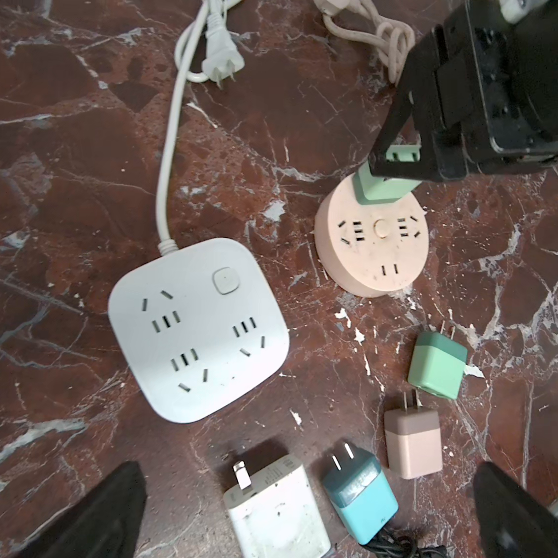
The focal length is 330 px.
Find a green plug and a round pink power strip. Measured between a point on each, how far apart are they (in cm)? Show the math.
Green plug: at (438, 361), depth ~ 28.6 cm
Round pink power strip: at (372, 240), depth ~ 27.7 cm
Difference in the image plane ~ 11.3 cm
Depth difference = 28.6 - 27.7 = 0.9 cm
Distance = sqrt(difference in the image plane**2 + depth difference**2) = sqrt(11.3**2 + 0.9**2) = 11.3 cm
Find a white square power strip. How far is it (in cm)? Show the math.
Pixel: (195, 316)
Edges: (166, 255), (234, 400)
Size in pixels = sqrt((234 - 166)**2 + (400 - 255)**2) = 160 px
Actual size ~ 9.8 cm
Depth = focal length * actual size / size in pixels = 330 * 9.8 / 160 = 20.2 cm
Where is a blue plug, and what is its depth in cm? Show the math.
Pixel: (356, 484)
Edges: (332, 504), (386, 478)
Size in pixels = sqrt((386 - 332)**2 + (504 - 478)**2) = 60 px
Actual size ~ 4.4 cm
Depth = focal length * actual size / size in pixels = 330 * 4.4 / 60 = 24.2 cm
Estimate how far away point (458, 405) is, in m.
0.321
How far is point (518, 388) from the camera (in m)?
0.354
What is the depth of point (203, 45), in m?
0.276
